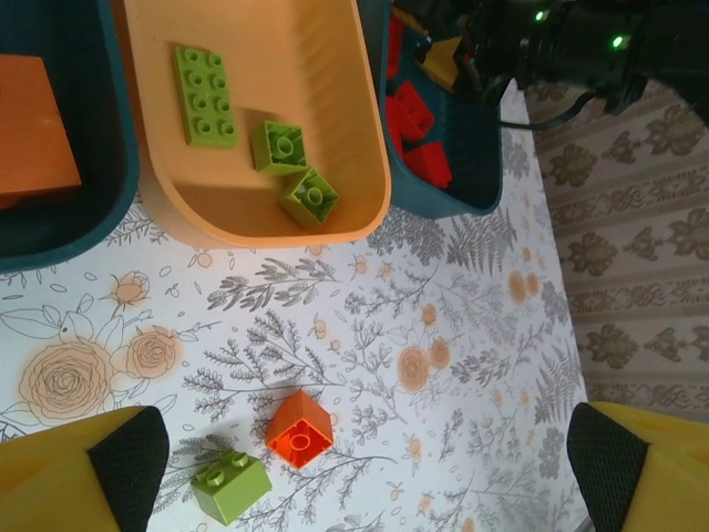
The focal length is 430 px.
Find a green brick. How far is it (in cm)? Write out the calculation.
Position in the image: (230, 486)
Edges: (202, 509), (258, 459)
Apparent size = sqrt((258 - 202)^2 + (509 - 459)^2) = 75 px
True size ≈ 4.2 cm
Distance = focal length * true size / apparent size = 430 * 4.2 / 75 = 24.1 cm
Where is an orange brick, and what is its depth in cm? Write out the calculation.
Position in the image: (299, 429)
Edges: (277, 454), (323, 407)
Apparent size = sqrt((323 - 277)^2 + (454 - 407)^2) = 66 px
True size ≈ 4.2 cm
Distance = focal length * true size / apparent size = 430 * 4.2 / 66 = 27.4 cm
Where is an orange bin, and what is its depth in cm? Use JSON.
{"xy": [299, 67], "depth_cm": 34.9}
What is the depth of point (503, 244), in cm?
52.6
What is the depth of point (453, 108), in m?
0.473
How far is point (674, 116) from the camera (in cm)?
56.3
